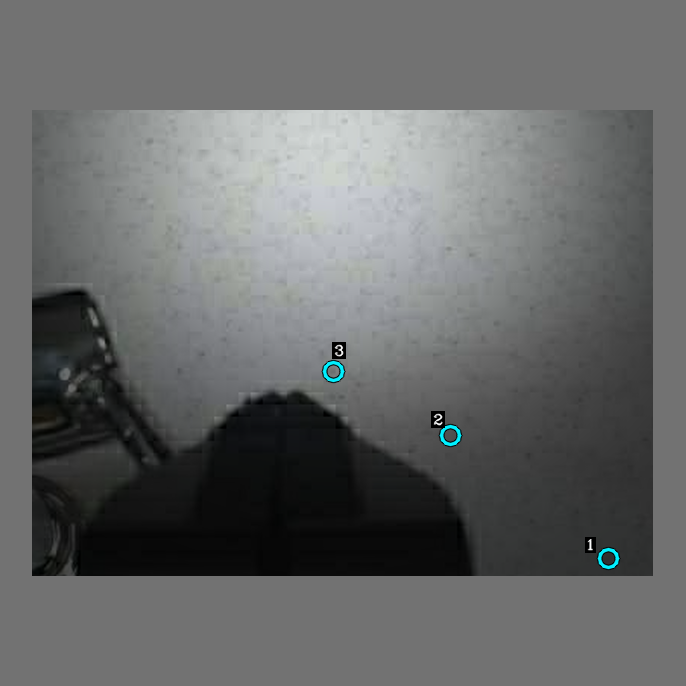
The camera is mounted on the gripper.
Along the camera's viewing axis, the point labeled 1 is 37.9 cm out.
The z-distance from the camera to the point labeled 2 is 39.7 cm.
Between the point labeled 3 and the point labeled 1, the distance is 13.1 cm.
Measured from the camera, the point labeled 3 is 40.7 cm away.
